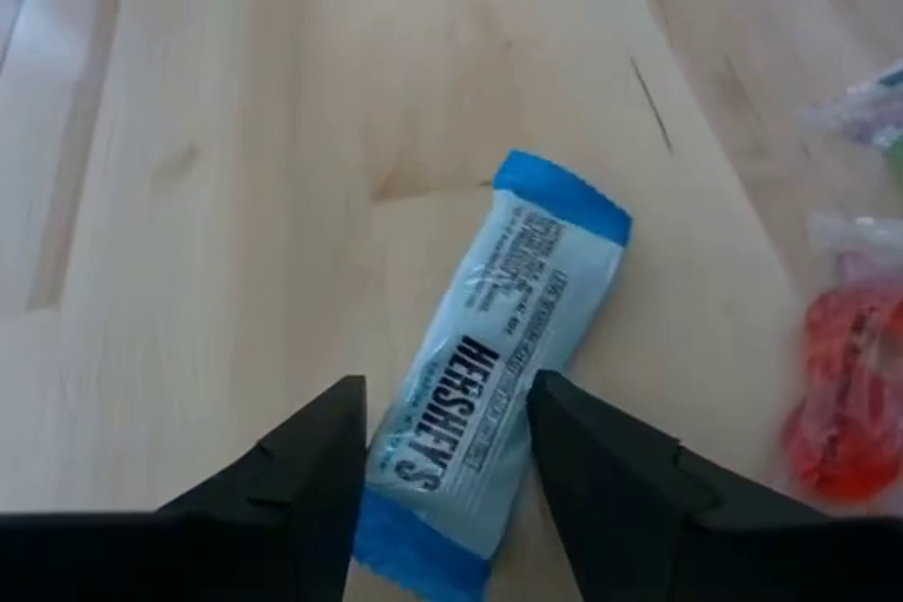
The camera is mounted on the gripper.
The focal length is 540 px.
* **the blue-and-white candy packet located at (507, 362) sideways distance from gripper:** 0.9 centimetres right
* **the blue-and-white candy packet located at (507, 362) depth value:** 10.0 centimetres
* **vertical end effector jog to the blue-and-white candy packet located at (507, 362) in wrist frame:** 1.2 centimetres up
